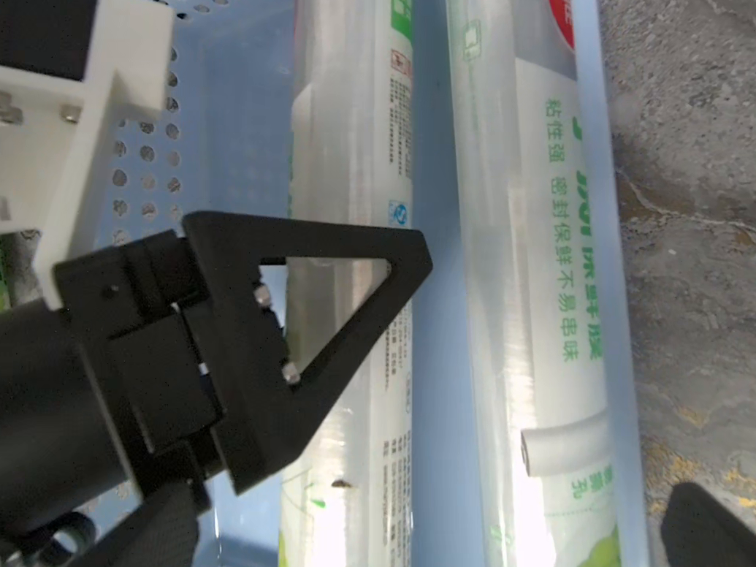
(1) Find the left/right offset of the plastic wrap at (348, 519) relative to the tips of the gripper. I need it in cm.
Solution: left: 3.1 cm
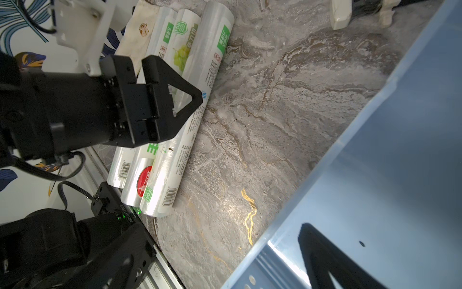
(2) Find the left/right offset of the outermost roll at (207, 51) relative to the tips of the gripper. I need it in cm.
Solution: left: 2.8 cm
